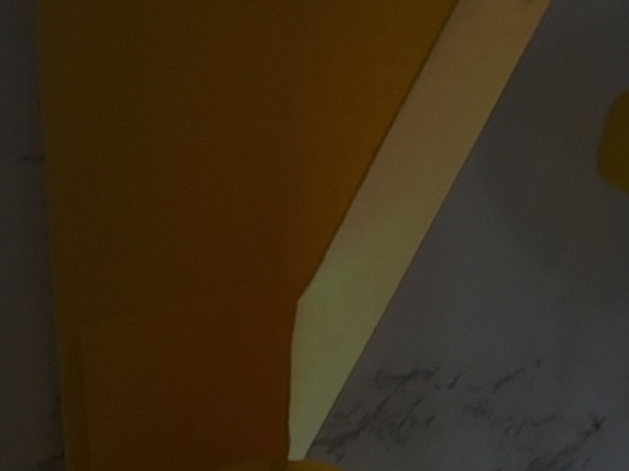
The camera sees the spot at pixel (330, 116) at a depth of 10.5 cm.
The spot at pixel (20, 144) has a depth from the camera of 7.4 cm.
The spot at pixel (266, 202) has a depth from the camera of 9.7 cm.
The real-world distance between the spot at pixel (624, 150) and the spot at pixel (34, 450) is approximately 11.2 cm.
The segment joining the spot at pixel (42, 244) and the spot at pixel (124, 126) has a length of 1.6 cm.
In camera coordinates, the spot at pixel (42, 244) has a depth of 7.6 cm.
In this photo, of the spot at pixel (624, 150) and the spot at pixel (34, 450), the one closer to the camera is the spot at pixel (34, 450).
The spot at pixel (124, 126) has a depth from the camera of 8.3 cm.
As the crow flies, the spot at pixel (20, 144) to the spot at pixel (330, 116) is 4.4 cm.
